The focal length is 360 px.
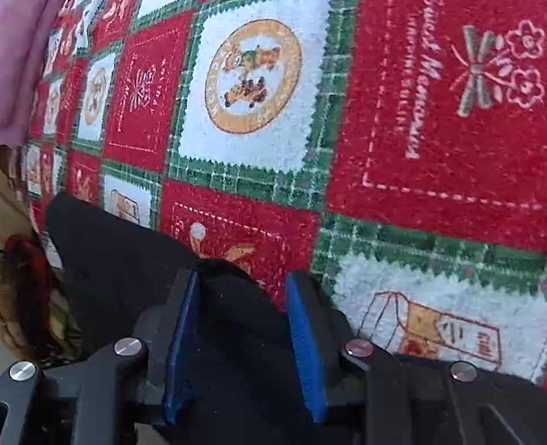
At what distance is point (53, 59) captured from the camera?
16.77 inches

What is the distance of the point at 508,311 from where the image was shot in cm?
7.9

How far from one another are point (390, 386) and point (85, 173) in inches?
11.23

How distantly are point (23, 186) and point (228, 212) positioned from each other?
688mm

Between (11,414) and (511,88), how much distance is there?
0.144m

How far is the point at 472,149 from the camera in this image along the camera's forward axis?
0.088 m

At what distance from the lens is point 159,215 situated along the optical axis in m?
0.185

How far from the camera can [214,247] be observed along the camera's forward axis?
15.5 cm

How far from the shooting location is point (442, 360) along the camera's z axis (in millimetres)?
91

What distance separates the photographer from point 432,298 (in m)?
0.095

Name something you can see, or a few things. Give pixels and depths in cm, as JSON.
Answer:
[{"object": "pants", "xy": [120, 251], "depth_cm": 18.4}, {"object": "quilt", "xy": [467, 77], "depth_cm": 8.7}, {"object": "pink folded blanket", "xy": [10, 37], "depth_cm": 43.7}]

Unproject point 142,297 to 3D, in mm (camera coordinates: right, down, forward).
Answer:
(-64, 39, 166)

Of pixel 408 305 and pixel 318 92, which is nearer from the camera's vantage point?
pixel 408 305

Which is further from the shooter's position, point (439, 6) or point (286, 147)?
point (286, 147)

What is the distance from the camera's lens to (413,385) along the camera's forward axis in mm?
73

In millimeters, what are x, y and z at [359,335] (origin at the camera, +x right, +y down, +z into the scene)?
(28, 37, 110)

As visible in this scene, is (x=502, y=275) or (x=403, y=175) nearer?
(x=502, y=275)
